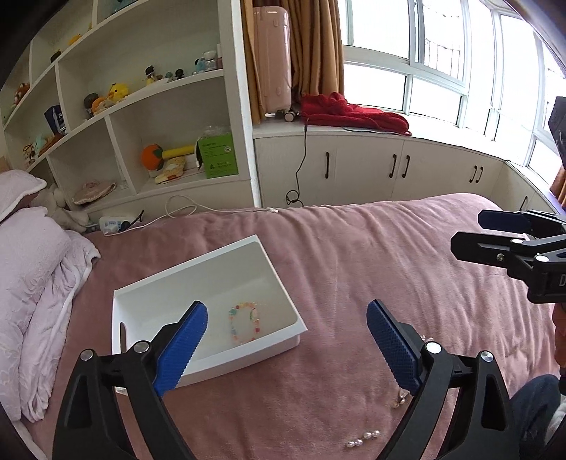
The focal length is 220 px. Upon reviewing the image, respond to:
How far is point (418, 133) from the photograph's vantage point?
2.892ft

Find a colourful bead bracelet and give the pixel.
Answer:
(244, 320)

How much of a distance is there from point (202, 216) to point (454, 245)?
0.563 metres

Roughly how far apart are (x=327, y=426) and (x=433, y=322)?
25.7cm

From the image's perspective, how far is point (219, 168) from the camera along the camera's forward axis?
55.4 cm

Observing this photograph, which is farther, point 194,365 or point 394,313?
point 394,313

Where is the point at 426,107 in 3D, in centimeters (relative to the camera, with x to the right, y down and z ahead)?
(115.1, -111.7, 122.7)

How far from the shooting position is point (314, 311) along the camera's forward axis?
1.187 feet

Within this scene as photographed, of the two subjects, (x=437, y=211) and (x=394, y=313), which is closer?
(x=394, y=313)

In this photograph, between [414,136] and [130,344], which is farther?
[414,136]

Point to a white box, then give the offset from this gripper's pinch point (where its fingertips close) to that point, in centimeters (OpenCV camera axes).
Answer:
[278, 283], offset (-0.8, 1.8, 16.3)

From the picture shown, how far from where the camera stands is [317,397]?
0.258 metres

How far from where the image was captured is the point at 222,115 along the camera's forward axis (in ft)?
1.865

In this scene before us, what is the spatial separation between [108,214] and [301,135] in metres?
0.820

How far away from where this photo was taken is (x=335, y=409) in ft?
0.796

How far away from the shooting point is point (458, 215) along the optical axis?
49.1 centimetres

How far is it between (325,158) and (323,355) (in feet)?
2.703

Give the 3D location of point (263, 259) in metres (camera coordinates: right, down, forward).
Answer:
(-0.034, 0.023, 0.339)

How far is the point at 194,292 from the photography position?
0.366m
